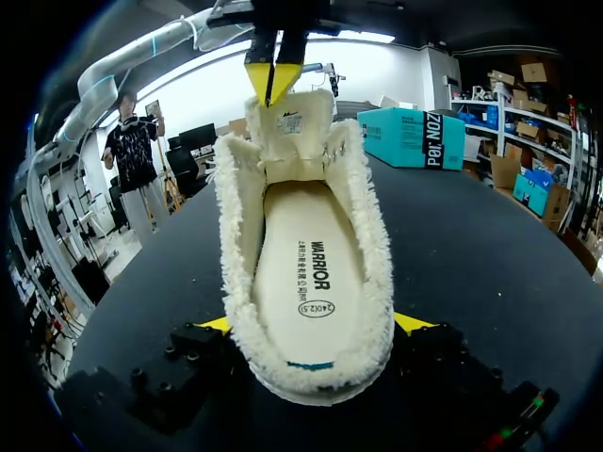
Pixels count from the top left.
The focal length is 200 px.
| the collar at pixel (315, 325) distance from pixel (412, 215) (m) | 0.194 |
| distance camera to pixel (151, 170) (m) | 1.218 |
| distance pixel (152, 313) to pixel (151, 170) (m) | 1.824 |
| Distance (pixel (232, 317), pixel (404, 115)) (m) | 0.468 |
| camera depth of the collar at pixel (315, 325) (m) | 0.081 |
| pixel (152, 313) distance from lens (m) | 0.119 |
